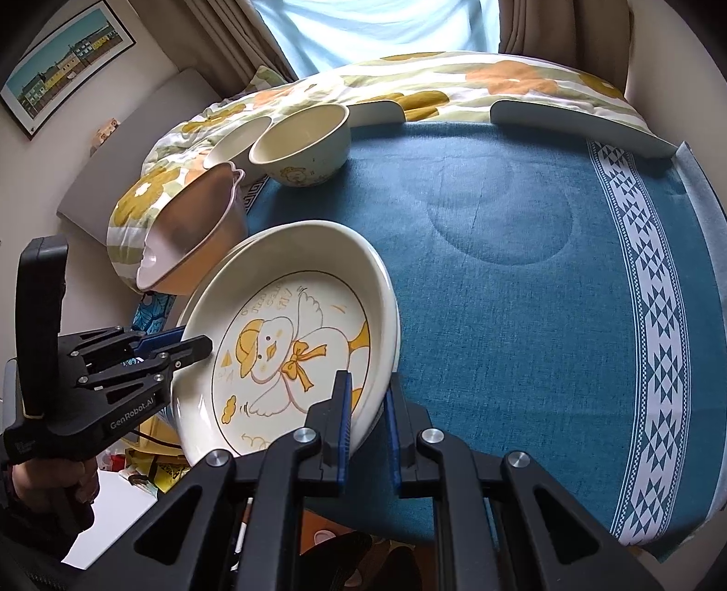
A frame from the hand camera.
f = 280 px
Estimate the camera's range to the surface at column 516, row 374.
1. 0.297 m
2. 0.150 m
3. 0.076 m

2

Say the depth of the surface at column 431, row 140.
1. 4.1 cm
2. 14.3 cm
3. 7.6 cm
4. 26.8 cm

4

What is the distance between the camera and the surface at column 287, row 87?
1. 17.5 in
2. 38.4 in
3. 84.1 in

2

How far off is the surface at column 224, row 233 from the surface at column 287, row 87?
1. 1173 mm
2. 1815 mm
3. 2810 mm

1

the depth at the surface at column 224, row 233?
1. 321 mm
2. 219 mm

2

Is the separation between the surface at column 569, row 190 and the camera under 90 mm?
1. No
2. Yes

1

